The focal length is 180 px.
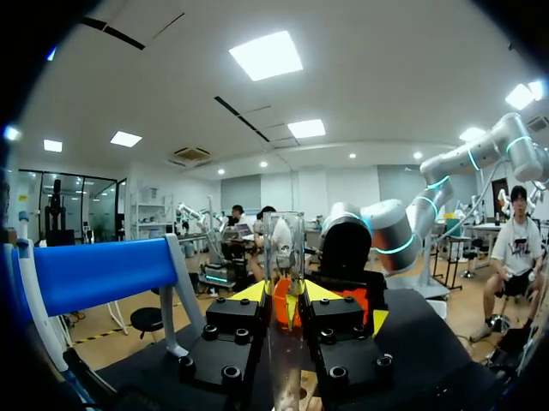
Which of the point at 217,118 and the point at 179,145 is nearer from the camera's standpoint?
the point at 217,118

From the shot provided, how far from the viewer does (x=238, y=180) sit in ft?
19.843

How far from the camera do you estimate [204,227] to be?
102.78 inches

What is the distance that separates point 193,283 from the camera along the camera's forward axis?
2.169m

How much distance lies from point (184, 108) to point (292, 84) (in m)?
1.540

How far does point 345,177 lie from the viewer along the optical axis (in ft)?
16.590

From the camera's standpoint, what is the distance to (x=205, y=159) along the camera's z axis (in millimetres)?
4192

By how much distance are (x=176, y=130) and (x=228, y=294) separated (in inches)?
111.97

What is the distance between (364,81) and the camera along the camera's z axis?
5.312 ft

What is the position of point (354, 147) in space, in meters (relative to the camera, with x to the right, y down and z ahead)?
(1.580, -1.482, 3.636)

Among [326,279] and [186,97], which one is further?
[186,97]

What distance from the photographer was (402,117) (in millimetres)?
2262

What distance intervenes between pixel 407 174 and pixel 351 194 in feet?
6.608

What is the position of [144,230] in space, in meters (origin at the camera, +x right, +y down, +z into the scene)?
(-3.302, 0.390, 3.406)

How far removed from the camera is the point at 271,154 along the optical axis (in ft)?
13.373

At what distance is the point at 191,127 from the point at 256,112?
1155mm

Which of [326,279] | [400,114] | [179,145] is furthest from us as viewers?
[179,145]

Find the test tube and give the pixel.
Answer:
[283, 248]
